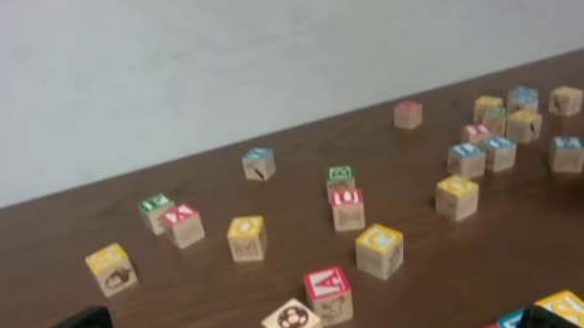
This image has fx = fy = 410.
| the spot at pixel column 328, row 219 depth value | 42 centimeters |
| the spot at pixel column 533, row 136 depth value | 51 centimeters |
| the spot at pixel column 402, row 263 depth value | 35 centimeters |
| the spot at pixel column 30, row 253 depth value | 45 centimeters |
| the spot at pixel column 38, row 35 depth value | 50 centimeters |
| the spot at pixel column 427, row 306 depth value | 30 centimeters |
